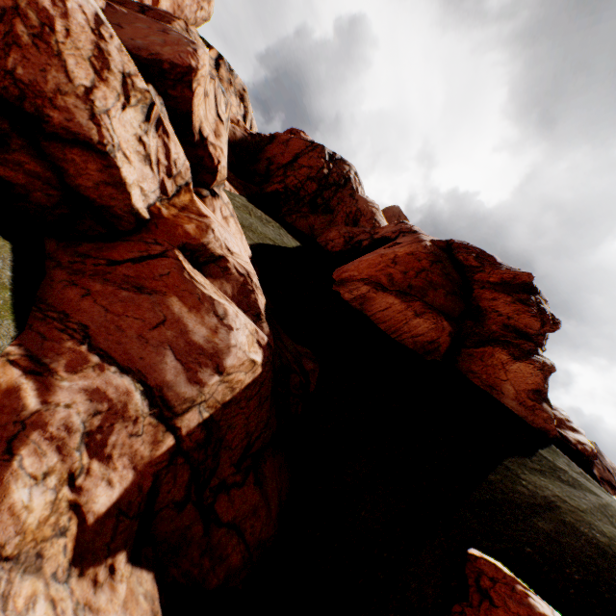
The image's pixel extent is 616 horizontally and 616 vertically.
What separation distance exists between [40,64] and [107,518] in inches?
369

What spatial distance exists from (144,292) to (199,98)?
7.94 meters

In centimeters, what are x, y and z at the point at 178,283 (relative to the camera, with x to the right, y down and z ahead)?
(-342, -65, 815)

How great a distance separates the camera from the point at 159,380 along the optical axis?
659 centimetres

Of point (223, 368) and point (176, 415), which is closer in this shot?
point (176, 415)

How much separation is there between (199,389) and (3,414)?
317 centimetres

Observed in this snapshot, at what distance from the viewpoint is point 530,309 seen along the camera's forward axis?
16.9m

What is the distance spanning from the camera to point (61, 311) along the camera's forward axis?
6.71m

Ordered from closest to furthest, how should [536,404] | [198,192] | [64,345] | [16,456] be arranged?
1. [16,456]
2. [64,345]
3. [198,192]
4. [536,404]

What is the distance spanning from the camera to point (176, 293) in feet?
26.1

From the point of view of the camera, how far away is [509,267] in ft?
60.7

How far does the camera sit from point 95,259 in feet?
26.2

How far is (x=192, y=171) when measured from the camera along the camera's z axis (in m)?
12.8

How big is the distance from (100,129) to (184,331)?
5.46 metres

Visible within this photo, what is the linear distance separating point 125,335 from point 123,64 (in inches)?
283

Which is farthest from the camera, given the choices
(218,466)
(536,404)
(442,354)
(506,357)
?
(442,354)

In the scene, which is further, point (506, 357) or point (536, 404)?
point (506, 357)

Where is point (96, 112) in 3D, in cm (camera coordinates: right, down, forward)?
(-523, -485, 762)

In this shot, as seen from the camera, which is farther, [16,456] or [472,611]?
[472,611]

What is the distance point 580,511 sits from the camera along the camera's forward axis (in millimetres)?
9828

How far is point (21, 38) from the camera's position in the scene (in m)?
6.52

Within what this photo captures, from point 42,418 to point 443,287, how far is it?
18.2 meters

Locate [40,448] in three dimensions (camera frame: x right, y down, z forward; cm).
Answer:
(-421, 221, 486)
